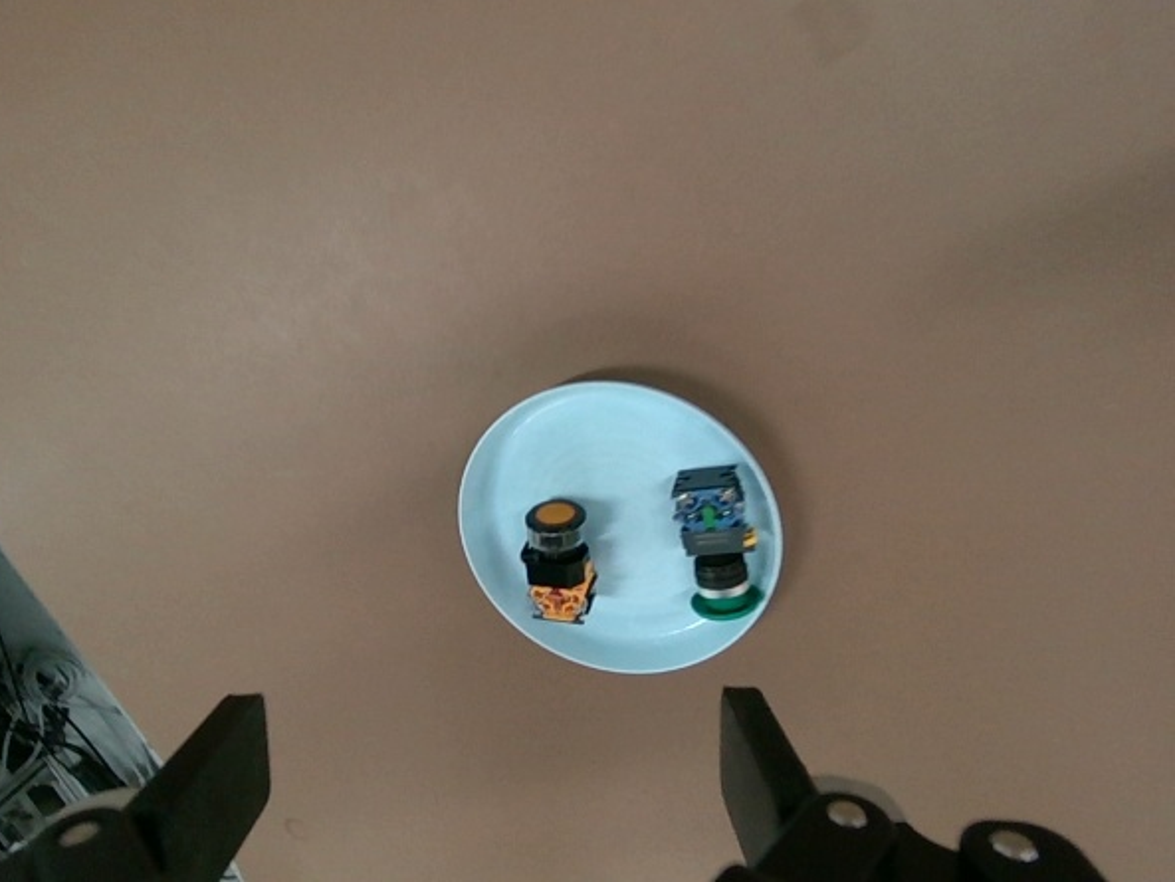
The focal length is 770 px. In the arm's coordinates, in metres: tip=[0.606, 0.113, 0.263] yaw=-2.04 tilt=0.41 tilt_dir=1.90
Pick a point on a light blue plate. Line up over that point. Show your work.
Light blue plate: at (595, 444)
Spot straight below the gripper: (676, 349)
Offset right in the image ≈ -0.043 m
Offset up in the image ≈ -0.059 m
Image right, in the arm's axes = (cos(yaw), sin(yaw)) = (cos(-2.04), sin(-2.04)) = (-0.452, -0.892)
Image up, in the arm's axes = (-sin(yaw), cos(yaw)) = (0.892, -0.452)
Move = offset right × image right + offset up × image up = -0.043 × (-0.452, -0.892) + (-0.059) × (0.892, -0.452) = (-0.033, 0.065) m
Target = tip + move = (0.606, 0.113) + (-0.033, 0.065) = (0.573, 0.178) m
Distance to move = √((-0.033)² + 0.065²) = 0.073 m
Already lined up (within 0.02 m)? 0.073 ≥ 0.02, so no
